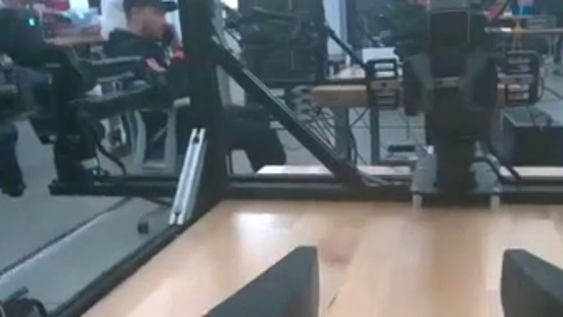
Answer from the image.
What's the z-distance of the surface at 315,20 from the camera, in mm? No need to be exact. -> 2318mm
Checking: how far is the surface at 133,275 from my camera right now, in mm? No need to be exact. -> 602mm
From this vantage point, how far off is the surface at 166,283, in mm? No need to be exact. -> 570mm
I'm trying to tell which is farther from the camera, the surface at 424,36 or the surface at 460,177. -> The surface at 460,177
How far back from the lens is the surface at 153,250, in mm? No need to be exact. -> 652mm
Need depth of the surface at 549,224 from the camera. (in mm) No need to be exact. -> 618mm
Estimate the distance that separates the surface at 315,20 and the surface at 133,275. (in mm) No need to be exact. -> 1889mm
